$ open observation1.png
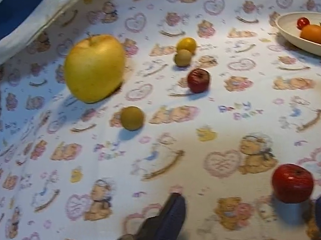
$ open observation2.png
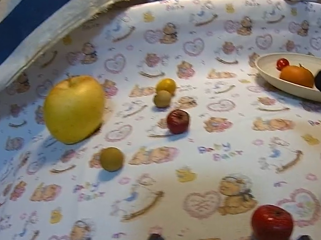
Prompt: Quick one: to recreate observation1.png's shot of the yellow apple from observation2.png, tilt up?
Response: No.

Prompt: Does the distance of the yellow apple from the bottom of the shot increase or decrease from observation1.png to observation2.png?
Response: Decrease.

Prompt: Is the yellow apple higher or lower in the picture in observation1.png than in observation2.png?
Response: Higher.

